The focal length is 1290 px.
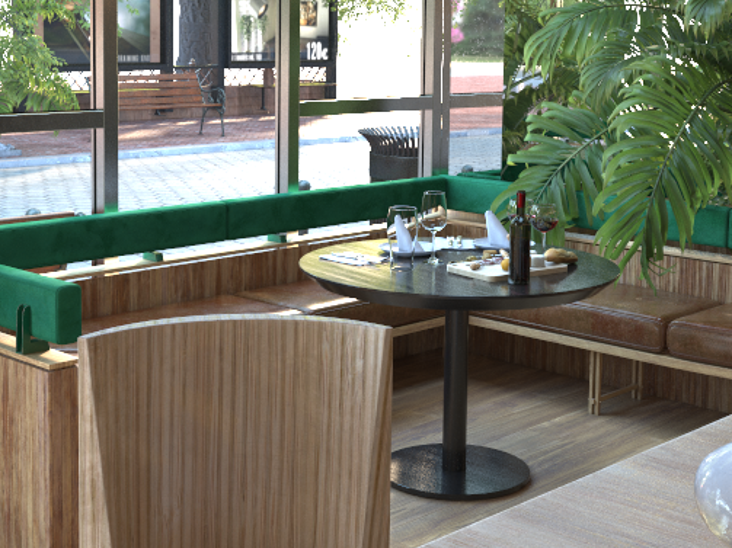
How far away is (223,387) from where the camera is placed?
1.97m

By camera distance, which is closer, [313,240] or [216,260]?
[216,260]

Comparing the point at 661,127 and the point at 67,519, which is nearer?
the point at 67,519

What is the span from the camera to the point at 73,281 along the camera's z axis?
479 cm

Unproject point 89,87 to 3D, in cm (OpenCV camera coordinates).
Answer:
(-107, -72, 494)

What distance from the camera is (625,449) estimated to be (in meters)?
4.91

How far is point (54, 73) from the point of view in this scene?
4813mm

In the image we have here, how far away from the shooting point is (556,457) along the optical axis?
481cm

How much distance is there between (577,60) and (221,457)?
426cm

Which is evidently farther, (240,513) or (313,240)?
(313,240)

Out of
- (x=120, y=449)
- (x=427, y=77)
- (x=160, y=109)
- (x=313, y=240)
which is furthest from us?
(x=427, y=77)

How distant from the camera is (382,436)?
1.95 m

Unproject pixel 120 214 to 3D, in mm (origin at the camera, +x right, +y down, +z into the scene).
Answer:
(-932, -228, 4895)

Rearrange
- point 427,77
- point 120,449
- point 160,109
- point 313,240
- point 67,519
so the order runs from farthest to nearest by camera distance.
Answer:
point 427,77, point 313,240, point 160,109, point 67,519, point 120,449

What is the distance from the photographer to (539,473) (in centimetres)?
464

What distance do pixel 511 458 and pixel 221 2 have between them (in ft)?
7.25

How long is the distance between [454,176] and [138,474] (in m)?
4.45

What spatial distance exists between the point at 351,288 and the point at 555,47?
7.39ft

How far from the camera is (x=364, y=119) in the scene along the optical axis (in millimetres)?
6061

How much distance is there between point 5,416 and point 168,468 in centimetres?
194

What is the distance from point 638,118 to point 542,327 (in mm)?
946

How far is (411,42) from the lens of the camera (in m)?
6.22

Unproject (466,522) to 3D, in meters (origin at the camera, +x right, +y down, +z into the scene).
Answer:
(0.32, 0.78, 4.19)
